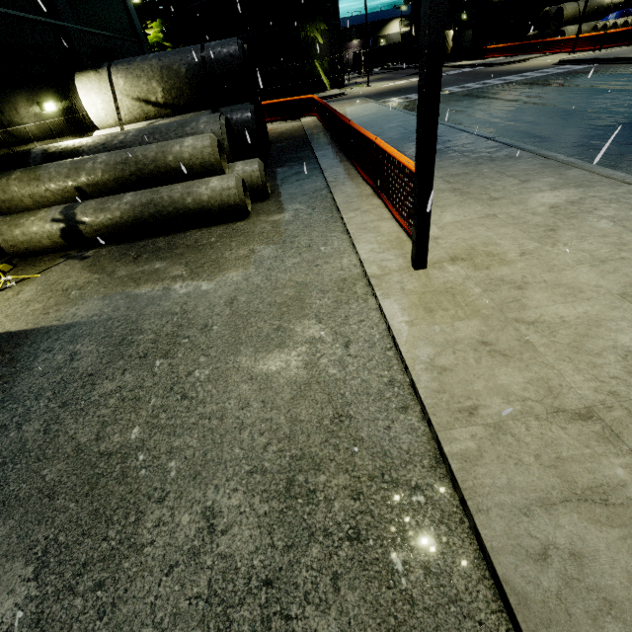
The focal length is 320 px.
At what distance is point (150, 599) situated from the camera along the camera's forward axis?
2109mm

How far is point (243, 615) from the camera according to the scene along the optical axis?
1.98m

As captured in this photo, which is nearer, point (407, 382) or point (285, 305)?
point (407, 382)

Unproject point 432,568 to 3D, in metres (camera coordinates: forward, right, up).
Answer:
(2.02, 0.74, -1.61)

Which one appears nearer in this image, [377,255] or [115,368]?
[115,368]

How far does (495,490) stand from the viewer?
7.16ft

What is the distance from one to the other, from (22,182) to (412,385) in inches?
368

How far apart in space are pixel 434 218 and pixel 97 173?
7351 millimetres

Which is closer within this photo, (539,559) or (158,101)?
(539,559)

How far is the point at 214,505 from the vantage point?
2.53m

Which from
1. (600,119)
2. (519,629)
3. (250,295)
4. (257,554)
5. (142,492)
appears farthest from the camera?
(600,119)

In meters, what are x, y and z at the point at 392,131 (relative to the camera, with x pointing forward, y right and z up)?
(12.42, 3.01, 7.24)

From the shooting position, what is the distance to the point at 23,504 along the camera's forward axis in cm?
277

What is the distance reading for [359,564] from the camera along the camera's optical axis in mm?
2092

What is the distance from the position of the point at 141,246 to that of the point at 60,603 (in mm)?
6548

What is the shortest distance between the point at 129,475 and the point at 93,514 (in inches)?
13.9

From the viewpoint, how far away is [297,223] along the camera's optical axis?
687 centimetres

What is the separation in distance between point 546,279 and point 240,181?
625cm

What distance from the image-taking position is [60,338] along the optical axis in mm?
4738

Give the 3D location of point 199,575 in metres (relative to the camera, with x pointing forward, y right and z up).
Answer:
(2.18, -0.80, -1.78)

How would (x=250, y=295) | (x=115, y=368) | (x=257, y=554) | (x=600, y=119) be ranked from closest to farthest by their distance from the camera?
(x=257, y=554)
(x=115, y=368)
(x=250, y=295)
(x=600, y=119)

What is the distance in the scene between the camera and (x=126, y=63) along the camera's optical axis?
10.4 m

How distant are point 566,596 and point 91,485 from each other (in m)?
3.54
